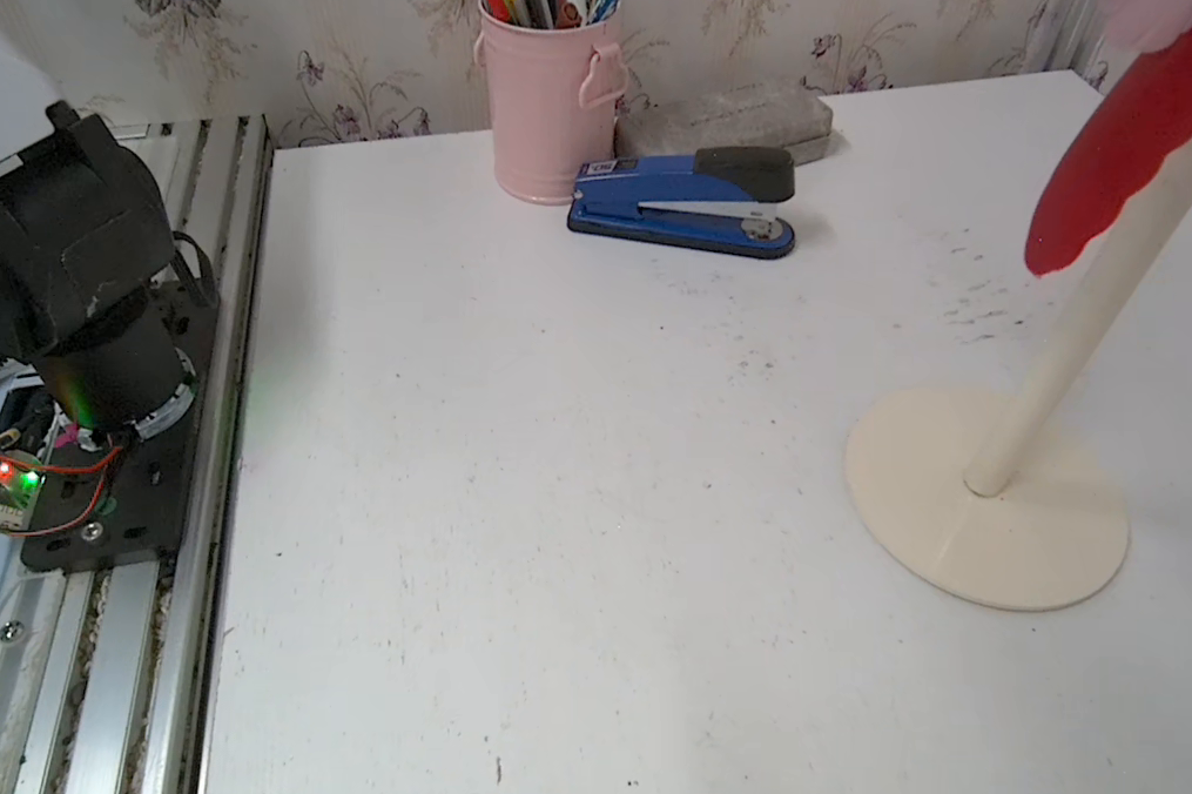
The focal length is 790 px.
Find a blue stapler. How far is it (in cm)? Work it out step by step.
Position in the image: (694, 202)
Edge pixels: (572, 202), (778, 202)
Size in pixels = 778 - 572 = 206 px
Actual size ~ 13.7 cm
Depth = focal length * actual size / size in pixels = 790 * 13.7 / 206 = 52.5 cm
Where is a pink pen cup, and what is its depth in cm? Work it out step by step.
Position in the image: (553, 69)
Edge pixels: (490, 110), (614, 112)
Size in pixels = sqrt((614 - 490)**2 + (112 - 110)**2) = 124 px
Actual size ~ 8.5 cm
Depth = focal length * actual size / size in pixels = 790 * 8.5 / 124 = 54.2 cm
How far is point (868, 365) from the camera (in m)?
0.48
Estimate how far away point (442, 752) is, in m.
0.33
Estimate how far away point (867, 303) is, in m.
0.51
